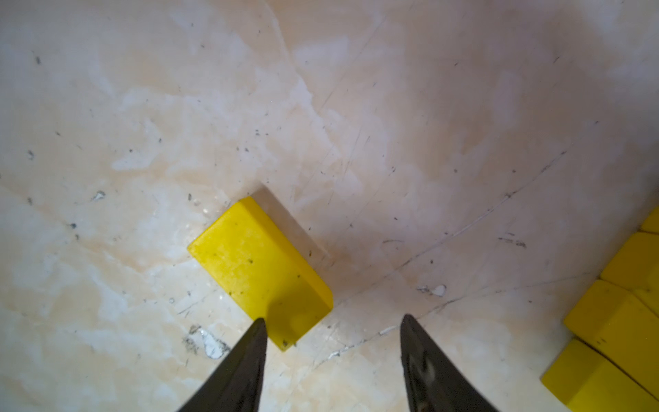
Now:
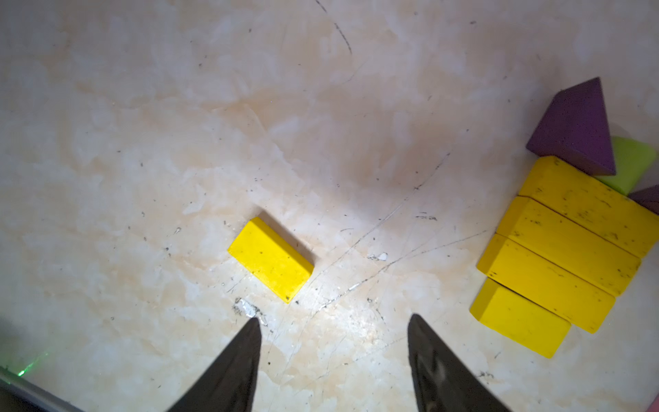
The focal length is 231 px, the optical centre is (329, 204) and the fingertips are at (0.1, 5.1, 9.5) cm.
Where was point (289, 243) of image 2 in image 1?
[298, 250]
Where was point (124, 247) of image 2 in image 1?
out of view
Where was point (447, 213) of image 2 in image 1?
[541, 240]
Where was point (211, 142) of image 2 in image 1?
[186, 48]
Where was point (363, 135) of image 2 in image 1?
[447, 95]
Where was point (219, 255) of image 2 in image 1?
[172, 252]
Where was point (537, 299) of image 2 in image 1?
[645, 382]
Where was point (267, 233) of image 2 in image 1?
[267, 230]
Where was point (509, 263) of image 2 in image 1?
[625, 328]
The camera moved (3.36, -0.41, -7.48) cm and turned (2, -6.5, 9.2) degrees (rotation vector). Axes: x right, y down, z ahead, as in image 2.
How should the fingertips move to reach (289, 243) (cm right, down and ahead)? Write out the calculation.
Match in image 1: (298, 250)
Lens distortion: small
With the camera's turn undone = (298, 250) rotated by (-2, 6.5, -9.2) degrees = (333, 260)
Disparity in x = 333 - 289 = 44 px
Pixels from centre = 333 - 329 = 4 px
Depth = (focal length × move right - pixels from centre × move ahead) / disparity = (231 × 3.36 - 4 × (-7.48)) / 44 = (776.16 - (-29.92)) / 44 = 806.08 / 44 = 18.3 cm
Right of the camera ≈ -3.2 cm
Down from the camera ≈ 2.9 cm
Offset = (right, down, depth) - fingertips = (-3.2, 2.9, 18.3) - (0.1, 5.1, 9.5) = (-3.3, -2.2, 8.8) cm
Between the fingers? no
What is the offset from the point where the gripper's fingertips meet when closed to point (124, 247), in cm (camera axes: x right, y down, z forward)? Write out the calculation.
Match in image 1: out of view, so can't triangulate
Estimated depth ≈ 19.3 cm
Right of the camera ≈ -17.2 cm
Down from the camera ≈ 3.4 cm
Offset = (right, down, depth) - fingertips = (-17.2, 3.4, 19.3) - (0.1, 5.1, 9.5) = (-17.3, -1.7, 9.8) cm
Between the fingers? no
